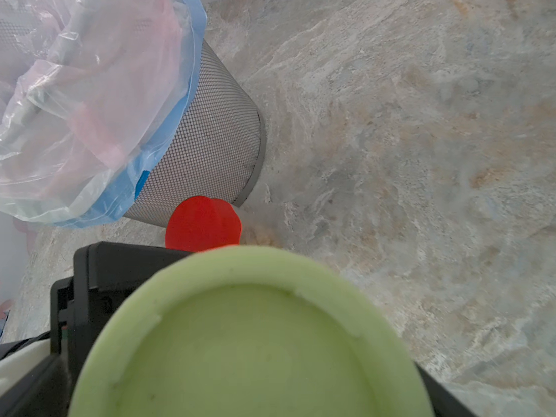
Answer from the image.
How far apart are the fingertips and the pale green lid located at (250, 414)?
1.7 centimetres
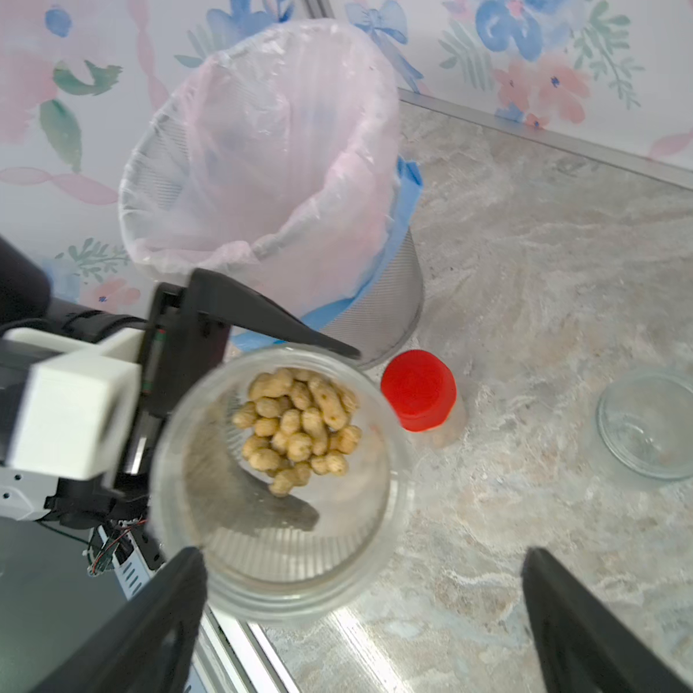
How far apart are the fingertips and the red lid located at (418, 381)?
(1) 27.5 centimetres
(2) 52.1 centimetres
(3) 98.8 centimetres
(1)
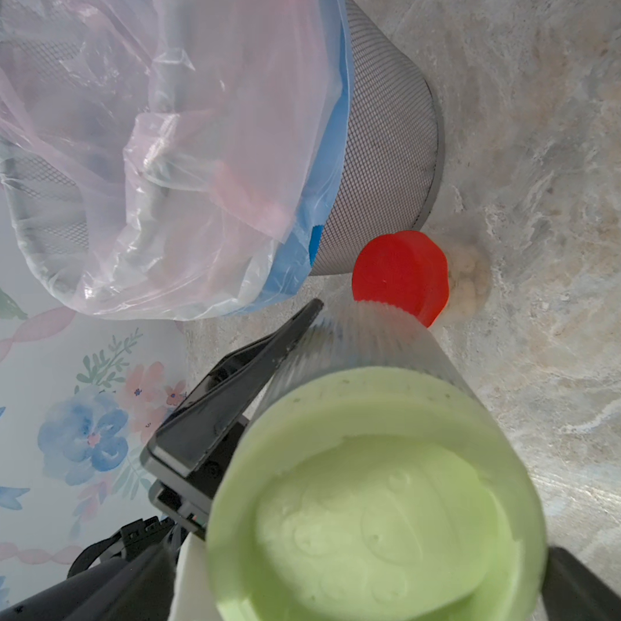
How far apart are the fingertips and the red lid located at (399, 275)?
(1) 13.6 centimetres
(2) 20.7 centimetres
(2)
